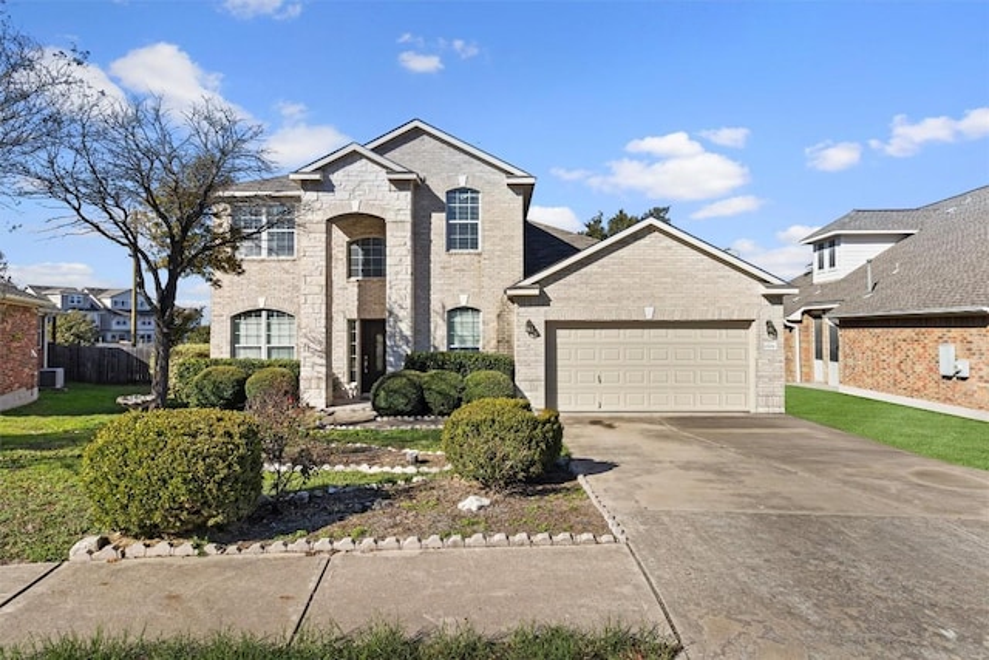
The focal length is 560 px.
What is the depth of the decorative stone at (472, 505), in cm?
637.5
